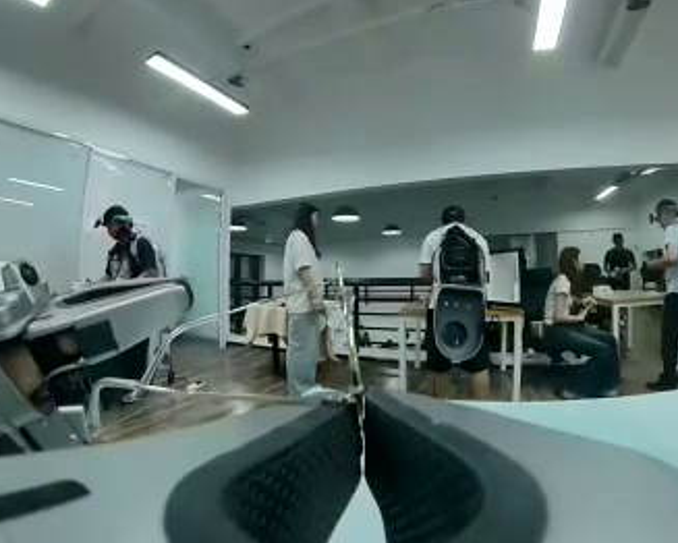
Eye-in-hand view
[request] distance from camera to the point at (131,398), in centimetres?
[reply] Approx. 206.9 centimetres
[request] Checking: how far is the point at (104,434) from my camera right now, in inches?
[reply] Approx. 65.5 inches
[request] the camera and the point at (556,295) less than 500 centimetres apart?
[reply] Yes
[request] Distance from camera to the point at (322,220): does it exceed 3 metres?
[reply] Yes
